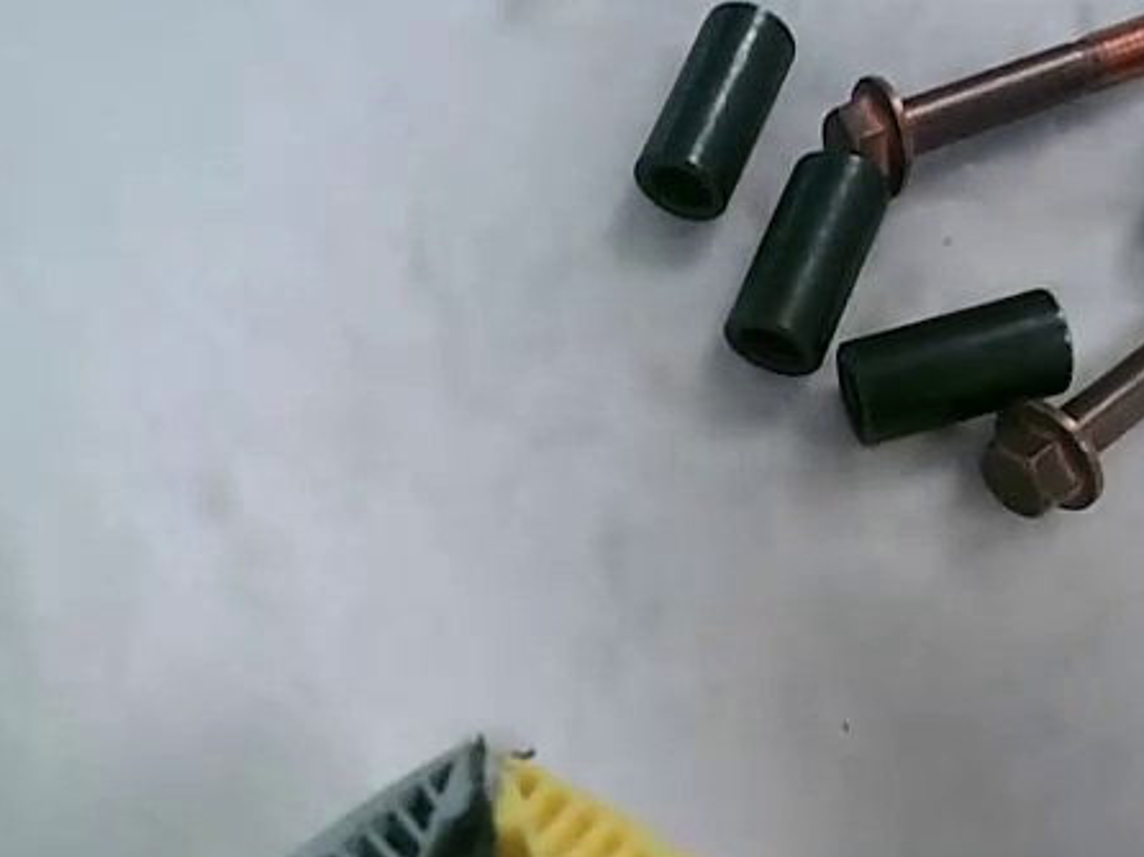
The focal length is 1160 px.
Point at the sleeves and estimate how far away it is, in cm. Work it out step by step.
Position in the image: (804, 260)
Endpoints: (763, 369), (855, 154)
Size in pixels = √((855 − 763)² + (369 − 154)²) = 234 px
Real size ≈ 3.5 cm
Depth = focal length × real size / size in pixels = 1160 × 3.5 / 234 = 17.4 cm
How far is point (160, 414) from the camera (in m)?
0.199
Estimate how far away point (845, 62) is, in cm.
20.0
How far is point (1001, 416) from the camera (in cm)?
17.4
